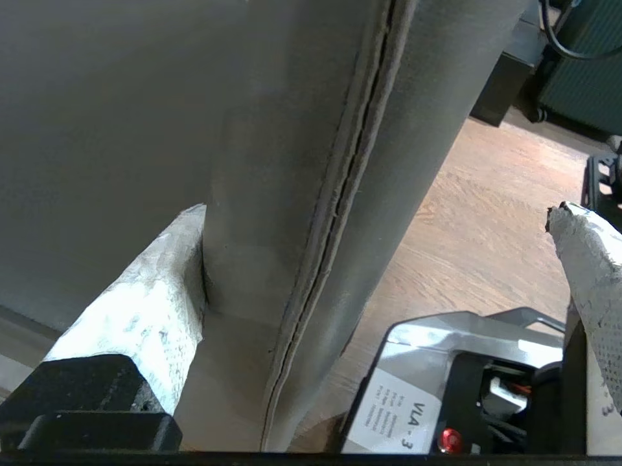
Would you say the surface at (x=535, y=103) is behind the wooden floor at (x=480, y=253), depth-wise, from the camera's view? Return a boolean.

true

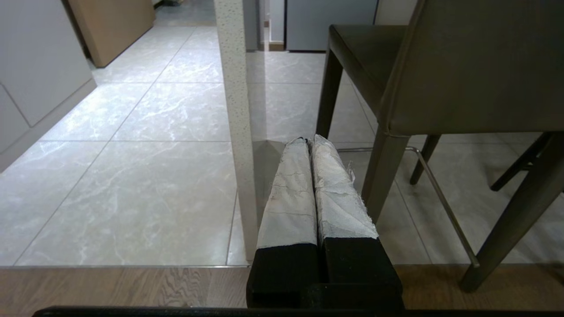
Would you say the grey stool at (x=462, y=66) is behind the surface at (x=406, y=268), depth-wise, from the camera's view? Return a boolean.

false

